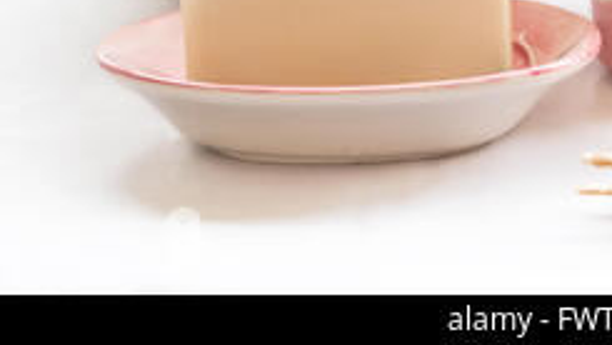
<question>Let me know the depth of the spot at pixel (363, 133).</question>
<answer>66.4 cm.</answer>
<question>Could you check if the pink soap dish is closer to the camera than 50 cm? True or false?</question>
<answer>False.</answer>
<question>Estimate the true distance between the pink soap dish at (353, 106) and the spot at pixel (296, 103).</question>
<answer>1.6 cm.</answer>
<question>So how far is the spot at pixel (363, 133) from the spot at pixel (163, 168)?</question>
<answer>6.4 cm.</answer>
